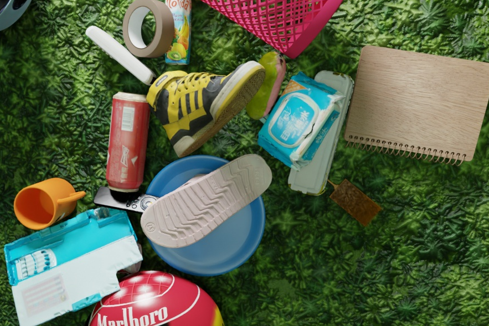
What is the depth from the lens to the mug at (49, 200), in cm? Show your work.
Opposite edges: (18, 220), (85, 192)
Physical size across the view ~ 13.2 cm
Size in the image = sqrt((85 - 18)**2 + (220 - 192)**2) = 73 px
Focal length ~ 510 px
Distance from the camera = focal length * physical size / size in the image = 510 * 13.2 / 73 = 92.2 cm
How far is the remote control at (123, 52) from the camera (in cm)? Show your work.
Opposite edges: (88, 27), (152, 81)
Physical size across the view ~ 14.2 cm
Size in the image = sqrt((152 - 88)**2 + (81 - 27)**2) = 84 px
Distance from the camera = focal length * physical size / size in the image = 510 * 14.2 / 84 = 86.2 cm
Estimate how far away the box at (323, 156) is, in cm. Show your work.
Opposite edges: (337, 72), (304, 193)
Physical size across the view ~ 21.3 cm
Size in the image = sqrt((337 - 304)**2 + (193 - 72)**2) = 125 px
Distance from the camera = focal length * physical size / size in the image = 510 * 21.3 / 125 = 86.9 cm
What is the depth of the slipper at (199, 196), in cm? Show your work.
Opposite edges: (147, 237), (270, 167)
Physical size across the view ~ 24.3 cm
Size in the image = sqrt((270 - 147)**2 + (237 - 167)**2) = 142 px
Distance from the camera = focal length * physical size / size in the image = 510 * 24.3 / 142 = 87.3 cm
